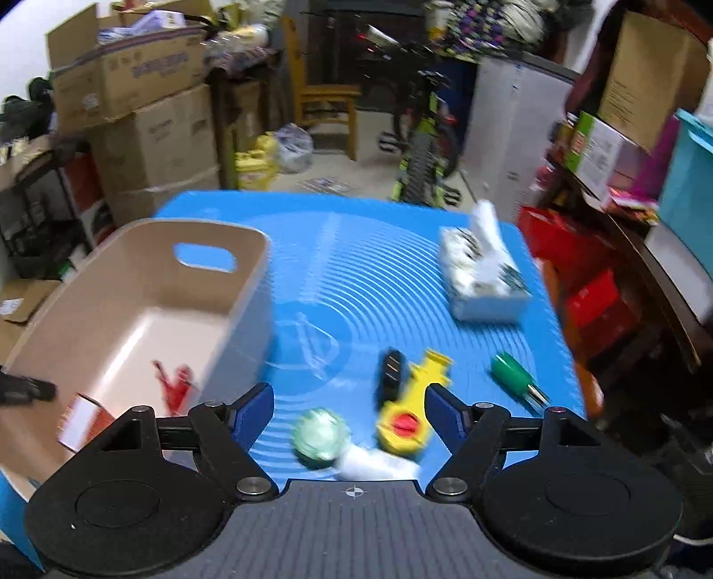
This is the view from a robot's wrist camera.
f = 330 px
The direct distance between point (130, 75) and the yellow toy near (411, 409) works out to 39.5 inches.
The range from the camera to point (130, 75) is 22.0 inches.
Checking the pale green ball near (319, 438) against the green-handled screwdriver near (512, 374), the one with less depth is the pale green ball.
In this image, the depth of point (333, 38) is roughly 84.1 inches.
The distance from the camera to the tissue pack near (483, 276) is 13.7 inches.
